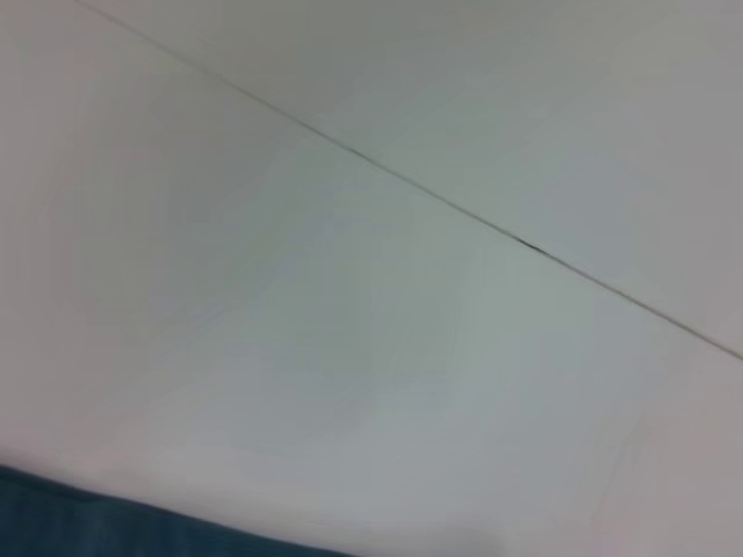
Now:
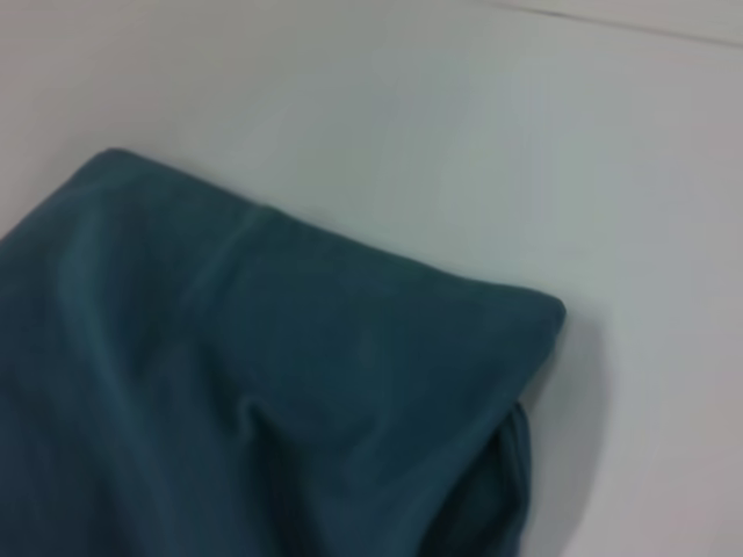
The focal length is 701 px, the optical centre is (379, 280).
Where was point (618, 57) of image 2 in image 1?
[614, 327]
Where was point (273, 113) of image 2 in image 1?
[219, 273]
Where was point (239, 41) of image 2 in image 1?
[193, 165]
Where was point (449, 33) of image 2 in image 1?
[440, 237]
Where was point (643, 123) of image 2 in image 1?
[636, 418]
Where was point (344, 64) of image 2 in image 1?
[316, 237]
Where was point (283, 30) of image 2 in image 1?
[250, 170]
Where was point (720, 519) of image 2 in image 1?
out of view
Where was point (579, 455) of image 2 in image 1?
out of view
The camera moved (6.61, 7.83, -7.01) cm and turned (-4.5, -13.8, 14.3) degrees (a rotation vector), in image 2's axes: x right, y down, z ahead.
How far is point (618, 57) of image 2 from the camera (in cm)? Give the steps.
Match in image 1: (614, 327)
Lens distortion: small
Without the rotation = (614, 327) rotated by (4.5, 13.8, -14.3) degrees = (819, 185)
Shift in x = 819 - 618 = 201 px
Pixels from centre = 819 - 379 = 440 px
Depth = (focal length * move right - pixels from centre * move ahead) / shift = (701 * 6.61 - 440 * (-7.01)) / 201 = (4633.61 - (-3084.4)) / 201 = 7718.01 / 201 = 38.4 cm
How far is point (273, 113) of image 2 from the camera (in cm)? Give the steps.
Match in image 1: (219, 273)
Lens distortion: small
Without the rotation = (219, 273) rotated by (4.5, 13.8, -14.3) degrees = (385, 237)
Shift in y = 237 - 113 = 124 px
Pixels from centre = 237 - 280 = -43 px
Depth = (focal length * move down - pixels from centre * move ahead) / shift = (701 * 7.83 - (-43) * (-7.01)) / 124 = (5488.83 - 301.43) / 124 = 5187.4 / 124 = 41.8 cm
